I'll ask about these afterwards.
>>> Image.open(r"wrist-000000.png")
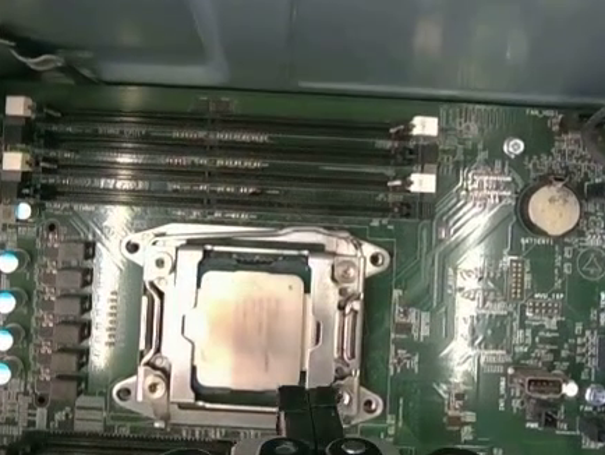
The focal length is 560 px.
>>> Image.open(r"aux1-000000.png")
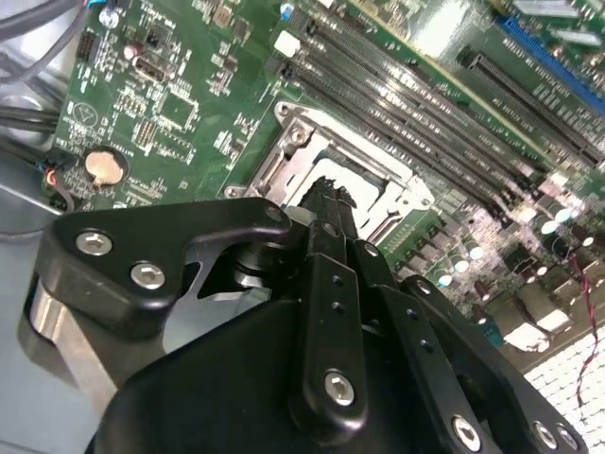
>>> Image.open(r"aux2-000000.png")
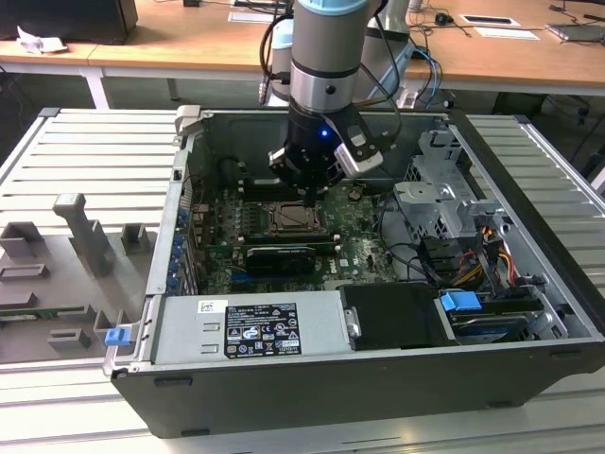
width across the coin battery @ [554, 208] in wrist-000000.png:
0.023 metres.
